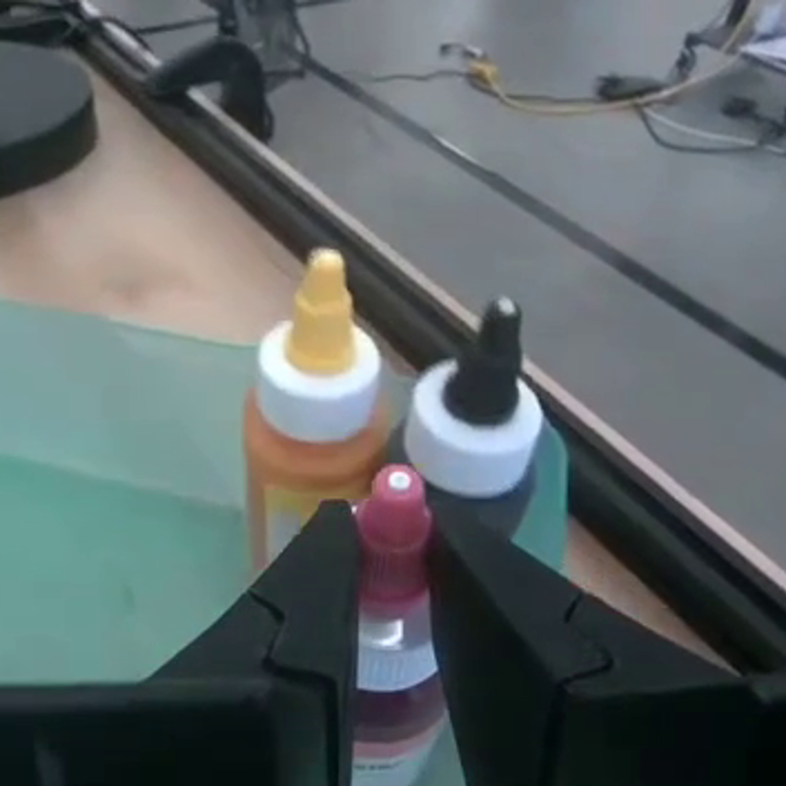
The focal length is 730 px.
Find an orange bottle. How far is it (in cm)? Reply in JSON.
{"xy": [315, 421], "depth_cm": 15.5}
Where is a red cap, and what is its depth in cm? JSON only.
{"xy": [395, 519], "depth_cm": 10.1}
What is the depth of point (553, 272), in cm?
176.4
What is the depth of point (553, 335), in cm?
160.4
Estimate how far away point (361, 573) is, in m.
0.10
